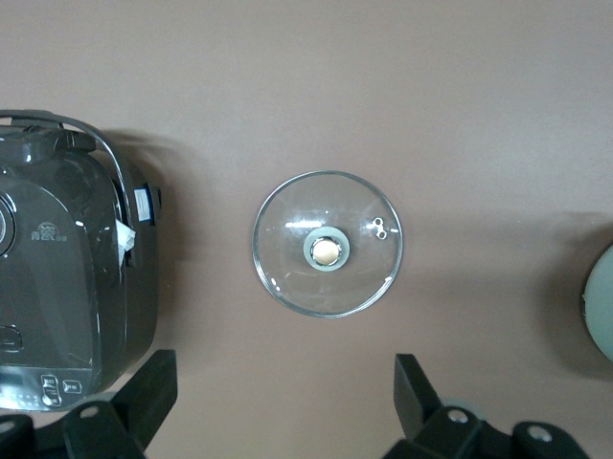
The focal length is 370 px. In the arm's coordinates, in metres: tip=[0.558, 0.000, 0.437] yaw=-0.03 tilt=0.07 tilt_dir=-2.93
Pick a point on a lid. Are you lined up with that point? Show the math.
Lid: pixel (329, 233)
Going straight down, the gripper lands at: (320, 248)
Offset right in the picture ≈ 0.012 m
Offset up in the picture ≈ 0.019 m
Picture right, in the arm's axes = (cos(yaw), sin(yaw)) = (cos(-0.03), sin(-0.03)) = (1.000, -0.030)
Picture up, in the arm's axes = (-sin(yaw), cos(yaw)) = (0.030, 1.000)
Move = offset right × picture right + offset up × picture up = 0.012 × (1.000, -0.030) + 0.019 × (0.030, 1.000) = (0.013, 0.019) m
Goal = tip + move = (0.558, 0.000) + (0.013, 0.019) = (0.571, 0.019) m
Length of the move = √(0.013² + 0.019²) = 0.023 m
Lined up (within 0.02 m)? 0.023 ≥ 0.02, so no
